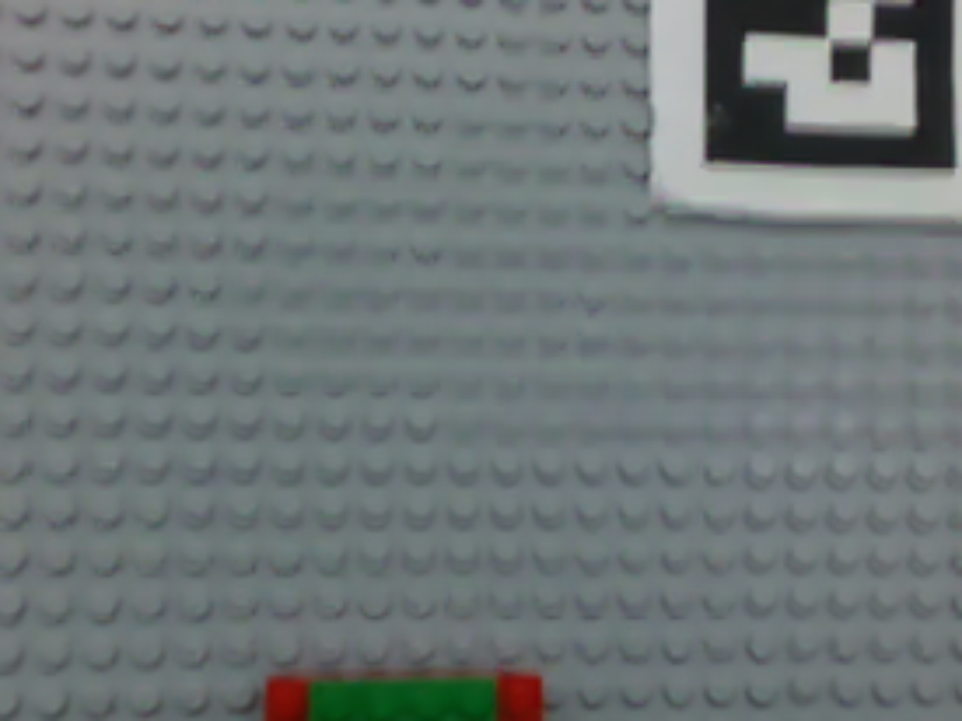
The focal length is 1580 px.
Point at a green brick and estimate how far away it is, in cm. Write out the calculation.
Position in the image: (372, 715)
Edges: (308, 718), (494, 714)
Apparent size = sqrt((494 - 308)^2 + (718 - 714)^2) = 186 px
Real size ≈ 3.2 cm
Depth = focal length * real size / apparent size = 1580 * 3.2 / 186 = 27.2 cm
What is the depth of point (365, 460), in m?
0.284
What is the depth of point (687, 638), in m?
0.290
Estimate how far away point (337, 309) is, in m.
0.288
